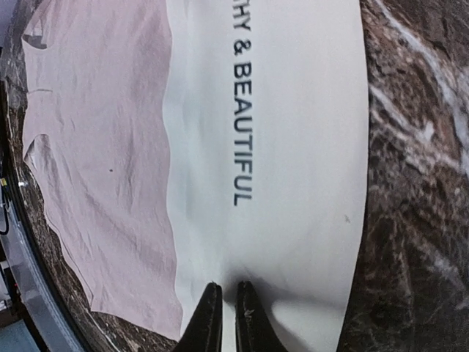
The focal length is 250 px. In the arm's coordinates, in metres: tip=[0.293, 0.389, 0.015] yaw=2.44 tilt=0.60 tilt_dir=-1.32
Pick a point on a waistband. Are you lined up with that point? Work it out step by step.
Waistband: at (293, 147)
Going straight down, the gripper lands at: (233, 298)
Gap right in the image ~ 0.024 m
Gap up in the image ~ 0.062 m
Image right, in the arm's axes = (cos(yaw), sin(yaw)) = (cos(2.44), sin(2.44)) = (-0.764, 0.645)
Image up, in the arm's axes = (-sin(yaw), cos(yaw)) = (-0.645, -0.764)
Move = gap right * image right + gap up * image up = 0.024 * (-0.764, 0.645) + 0.062 * (-0.645, -0.764) = (-0.058, -0.032) m
Goal = tip + move = (0.293, 0.389) + (-0.058, -0.032) = (0.235, 0.357) m
Distance to move = sqrt((-0.058)**2 + (-0.032)**2) = 0.066 m
Lined up (within 0.02 m)? 0.066 >= 0.02, so no
